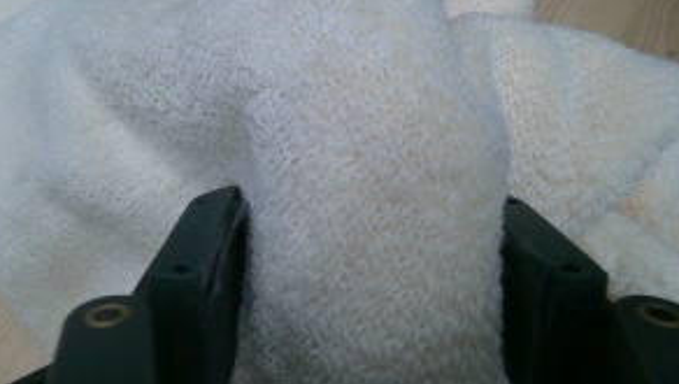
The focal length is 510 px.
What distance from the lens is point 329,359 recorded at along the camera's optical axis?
8.1 centimetres

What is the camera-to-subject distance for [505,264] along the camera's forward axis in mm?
86

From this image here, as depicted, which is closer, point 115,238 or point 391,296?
point 391,296

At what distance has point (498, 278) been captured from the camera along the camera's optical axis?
0.09m

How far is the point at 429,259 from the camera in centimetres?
8.2

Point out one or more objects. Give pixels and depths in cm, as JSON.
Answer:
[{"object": "towel", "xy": [363, 152], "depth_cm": 8.4}]

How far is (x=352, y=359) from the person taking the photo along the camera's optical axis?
0.264 ft

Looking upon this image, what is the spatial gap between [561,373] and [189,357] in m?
0.06

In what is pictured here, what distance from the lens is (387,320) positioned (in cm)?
8.0

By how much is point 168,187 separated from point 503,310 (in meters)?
0.08

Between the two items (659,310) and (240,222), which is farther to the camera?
(240,222)

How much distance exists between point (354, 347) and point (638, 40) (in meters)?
0.23

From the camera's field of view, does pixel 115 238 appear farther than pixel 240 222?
Yes

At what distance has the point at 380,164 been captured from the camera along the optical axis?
8.3 centimetres

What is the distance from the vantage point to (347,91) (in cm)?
8.6

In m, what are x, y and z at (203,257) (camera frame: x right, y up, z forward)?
(-0.021, -0.010, 0.075)

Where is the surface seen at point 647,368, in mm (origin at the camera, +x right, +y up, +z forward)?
(35, -20, 60)

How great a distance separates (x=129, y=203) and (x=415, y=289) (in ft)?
0.24
